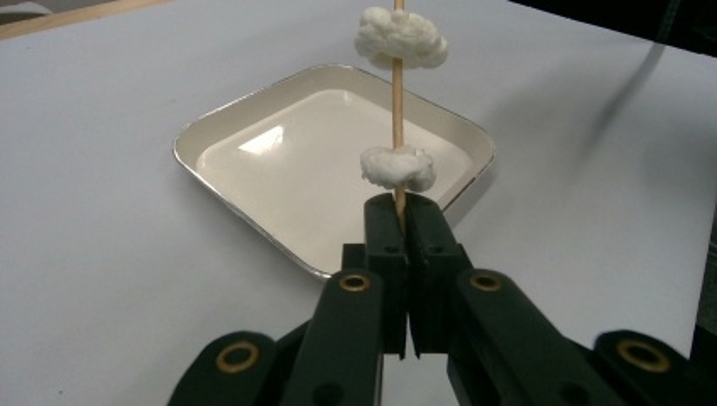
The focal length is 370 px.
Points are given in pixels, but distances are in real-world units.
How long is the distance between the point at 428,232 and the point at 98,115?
26.1cm

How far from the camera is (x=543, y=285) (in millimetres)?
179

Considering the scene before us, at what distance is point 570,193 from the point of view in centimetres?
22.6

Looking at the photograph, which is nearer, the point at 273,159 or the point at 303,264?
the point at 303,264

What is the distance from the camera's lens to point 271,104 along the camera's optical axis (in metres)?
0.254

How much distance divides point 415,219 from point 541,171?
18.5 centimetres

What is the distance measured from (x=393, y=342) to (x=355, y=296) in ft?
0.057

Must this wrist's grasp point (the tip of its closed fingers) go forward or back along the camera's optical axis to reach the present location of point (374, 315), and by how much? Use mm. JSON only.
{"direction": "back", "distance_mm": 52}

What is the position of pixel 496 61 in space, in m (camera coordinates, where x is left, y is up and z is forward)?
(-0.131, 0.135, 0.348)

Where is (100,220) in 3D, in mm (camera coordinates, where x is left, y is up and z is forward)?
(133, -9, 188)

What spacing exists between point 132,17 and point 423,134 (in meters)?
0.318

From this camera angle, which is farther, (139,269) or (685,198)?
(685,198)

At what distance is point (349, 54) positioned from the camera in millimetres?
335

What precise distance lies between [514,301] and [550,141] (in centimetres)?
23.7

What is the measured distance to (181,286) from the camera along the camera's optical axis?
0.165m

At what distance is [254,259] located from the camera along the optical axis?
0.178 m

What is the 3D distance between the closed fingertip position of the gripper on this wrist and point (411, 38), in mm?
54

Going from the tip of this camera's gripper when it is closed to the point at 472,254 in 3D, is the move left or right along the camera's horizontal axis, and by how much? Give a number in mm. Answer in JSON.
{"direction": "right", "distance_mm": 49}

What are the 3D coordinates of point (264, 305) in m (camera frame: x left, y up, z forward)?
(0.042, -0.045, 0.162)

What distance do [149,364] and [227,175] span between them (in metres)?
0.107

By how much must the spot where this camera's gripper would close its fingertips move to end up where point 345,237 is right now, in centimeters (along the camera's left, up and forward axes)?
(1.6, -1.0, 7.5)

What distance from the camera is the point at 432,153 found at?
0.242m

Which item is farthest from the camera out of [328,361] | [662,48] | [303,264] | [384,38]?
[662,48]

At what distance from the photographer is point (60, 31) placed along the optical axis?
0.327 m

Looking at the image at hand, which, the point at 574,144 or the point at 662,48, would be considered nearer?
the point at 574,144

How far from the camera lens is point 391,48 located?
0.089 metres

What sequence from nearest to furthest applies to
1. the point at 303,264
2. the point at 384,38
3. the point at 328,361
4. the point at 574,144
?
the point at 328,361
the point at 384,38
the point at 303,264
the point at 574,144
